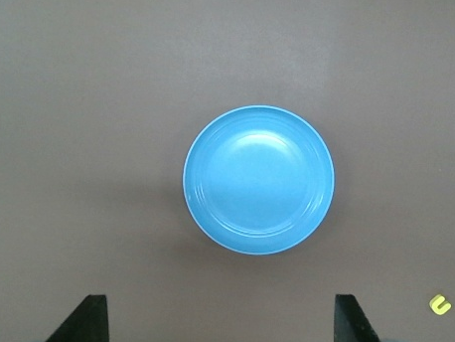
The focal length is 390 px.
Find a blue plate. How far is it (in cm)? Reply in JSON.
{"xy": [257, 168], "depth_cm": 51.8}
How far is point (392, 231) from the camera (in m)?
0.535
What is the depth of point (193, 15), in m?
0.501
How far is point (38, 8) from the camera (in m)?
0.499
